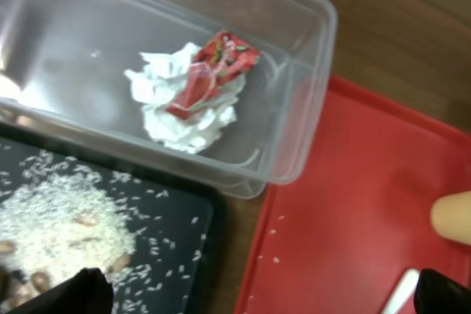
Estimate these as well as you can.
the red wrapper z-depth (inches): 14
